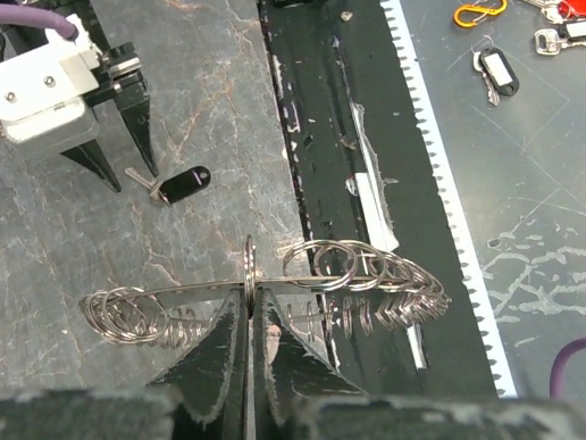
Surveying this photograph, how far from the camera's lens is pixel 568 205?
1.352 ft

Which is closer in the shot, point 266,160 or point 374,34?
point 266,160

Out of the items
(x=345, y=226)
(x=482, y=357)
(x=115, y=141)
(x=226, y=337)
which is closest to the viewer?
(x=226, y=337)

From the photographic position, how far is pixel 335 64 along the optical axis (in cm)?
45.9

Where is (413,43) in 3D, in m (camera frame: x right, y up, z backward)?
(0.110, 0.161, -0.463)

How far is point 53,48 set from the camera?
230 millimetres

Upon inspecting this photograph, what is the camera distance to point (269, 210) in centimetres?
42.0

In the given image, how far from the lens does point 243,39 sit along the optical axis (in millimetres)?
473

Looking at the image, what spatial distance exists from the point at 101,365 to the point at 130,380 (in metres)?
0.027

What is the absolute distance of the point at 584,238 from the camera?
40.4 cm

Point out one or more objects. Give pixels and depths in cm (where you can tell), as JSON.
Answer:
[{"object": "white-faced dark tag", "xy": [497, 72], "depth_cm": 44.5}, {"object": "orange hook", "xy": [480, 11], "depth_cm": 46.6}, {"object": "white toothed strip", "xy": [436, 151], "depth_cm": 43.1}, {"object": "keyring", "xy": [370, 285]}]

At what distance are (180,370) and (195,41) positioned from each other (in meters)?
0.443

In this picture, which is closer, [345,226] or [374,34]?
[345,226]

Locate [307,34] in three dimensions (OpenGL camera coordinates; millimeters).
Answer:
(12, 174, -471)

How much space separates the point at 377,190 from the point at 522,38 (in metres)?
0.198

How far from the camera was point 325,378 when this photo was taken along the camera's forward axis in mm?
82

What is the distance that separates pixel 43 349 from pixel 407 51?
0.412m

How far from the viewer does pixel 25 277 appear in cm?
40.8
